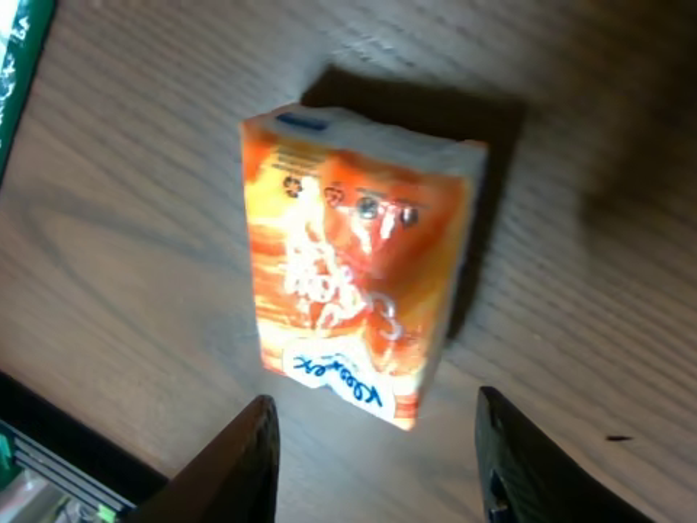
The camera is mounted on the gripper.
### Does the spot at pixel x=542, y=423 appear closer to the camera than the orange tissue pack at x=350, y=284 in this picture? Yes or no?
no

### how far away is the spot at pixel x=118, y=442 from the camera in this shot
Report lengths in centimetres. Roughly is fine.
29 centimetres

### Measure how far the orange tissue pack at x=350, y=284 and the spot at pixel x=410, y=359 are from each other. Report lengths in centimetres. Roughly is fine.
2 centimetres

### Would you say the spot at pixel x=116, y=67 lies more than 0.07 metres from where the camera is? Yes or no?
yes

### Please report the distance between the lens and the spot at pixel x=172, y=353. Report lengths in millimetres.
209 millimetres

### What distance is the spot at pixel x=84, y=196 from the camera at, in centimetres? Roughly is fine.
17 centimetres

